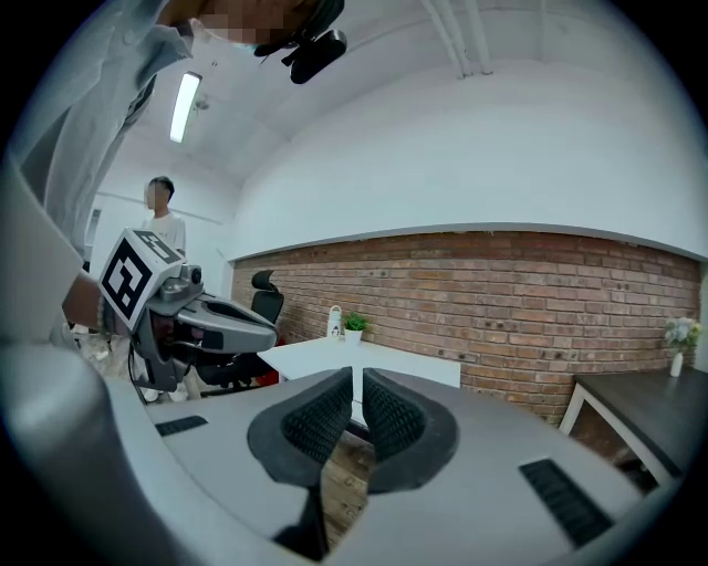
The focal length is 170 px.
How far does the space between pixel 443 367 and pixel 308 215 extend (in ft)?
4.81

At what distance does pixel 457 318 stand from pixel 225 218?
3.91 metres

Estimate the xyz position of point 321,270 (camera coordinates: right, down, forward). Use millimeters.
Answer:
(-286, -125, 1401)

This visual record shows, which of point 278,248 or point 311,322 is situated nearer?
point 311,322

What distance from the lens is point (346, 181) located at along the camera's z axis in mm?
1151

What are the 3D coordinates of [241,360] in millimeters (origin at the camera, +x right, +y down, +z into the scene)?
(-840, 563, 1046)

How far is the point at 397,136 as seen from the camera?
37.02 inches

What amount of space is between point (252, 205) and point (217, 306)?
9.219 feet

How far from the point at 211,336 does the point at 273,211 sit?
6.679 ft

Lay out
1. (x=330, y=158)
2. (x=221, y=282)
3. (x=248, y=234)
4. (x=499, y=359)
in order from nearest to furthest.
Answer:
(x=499, y=359) < (x=330, y=158) < (x=248, y=234) < (x=221, y=282)

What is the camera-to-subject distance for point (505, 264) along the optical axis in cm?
68.7

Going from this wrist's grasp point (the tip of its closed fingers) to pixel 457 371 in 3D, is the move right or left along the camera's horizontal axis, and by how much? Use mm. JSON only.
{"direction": "right", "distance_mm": 477}

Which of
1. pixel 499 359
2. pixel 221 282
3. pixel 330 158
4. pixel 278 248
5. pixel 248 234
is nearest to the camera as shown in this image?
pixel 499 359

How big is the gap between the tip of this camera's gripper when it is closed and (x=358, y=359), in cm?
73.9

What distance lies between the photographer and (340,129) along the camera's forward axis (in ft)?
4.26

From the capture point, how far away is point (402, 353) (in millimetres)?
908

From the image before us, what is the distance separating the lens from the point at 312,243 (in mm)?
1369

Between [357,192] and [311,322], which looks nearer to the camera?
[357,192]

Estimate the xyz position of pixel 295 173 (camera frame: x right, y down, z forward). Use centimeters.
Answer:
(-65.9, -124.9, 161.3)

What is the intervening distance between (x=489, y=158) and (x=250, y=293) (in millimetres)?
2849

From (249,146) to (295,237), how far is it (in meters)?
2.29

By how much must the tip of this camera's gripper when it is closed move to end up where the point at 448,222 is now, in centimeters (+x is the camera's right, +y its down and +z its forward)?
(46.8, -36.1, 63.5)

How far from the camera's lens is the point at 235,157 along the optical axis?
7.265ft

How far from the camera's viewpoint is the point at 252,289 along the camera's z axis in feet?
7.15

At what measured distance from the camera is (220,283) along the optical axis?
265.4cm

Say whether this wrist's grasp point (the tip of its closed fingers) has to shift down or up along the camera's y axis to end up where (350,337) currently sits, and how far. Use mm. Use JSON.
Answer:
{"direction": "down", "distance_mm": 258}

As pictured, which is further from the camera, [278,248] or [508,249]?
[278,248]
